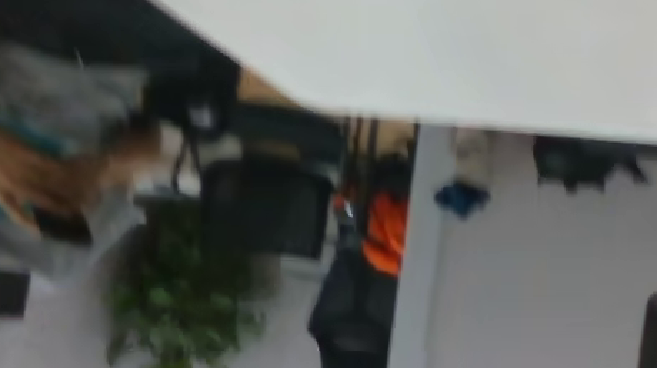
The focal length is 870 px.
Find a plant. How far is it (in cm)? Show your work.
Position in the image: (183, 305)
Edge pixels: (121, 268), (250, 335)
Apparent size = √((250 - 121)² + (335 - 268)²) = 145 px
Physical size ≈ 70.9 cm
Depth = focal length · physical size / apparent size = 870 · 70.9 / 145 = 425.4 cm
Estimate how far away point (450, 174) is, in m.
1.44
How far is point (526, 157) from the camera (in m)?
1.39
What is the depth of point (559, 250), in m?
1.35
